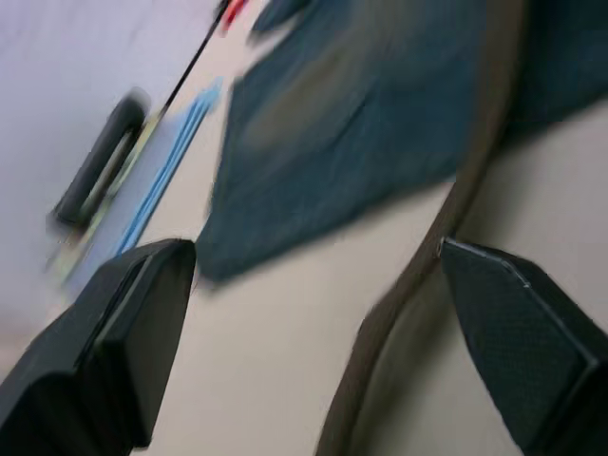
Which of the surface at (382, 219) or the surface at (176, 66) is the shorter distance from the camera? The surface at (382, 219), it seems.
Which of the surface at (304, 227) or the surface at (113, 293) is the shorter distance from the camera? The surface at (113, 293), it seems.
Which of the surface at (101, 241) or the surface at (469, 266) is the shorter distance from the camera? The surface at (469, 266), it seems.
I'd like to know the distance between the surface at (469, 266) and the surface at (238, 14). Around 59.6cm.
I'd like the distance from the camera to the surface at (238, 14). Estimated at 56.2cm.
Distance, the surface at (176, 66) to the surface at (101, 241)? They're about 35.5cm apart.
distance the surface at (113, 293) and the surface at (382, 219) Straight line: 12.6cm.
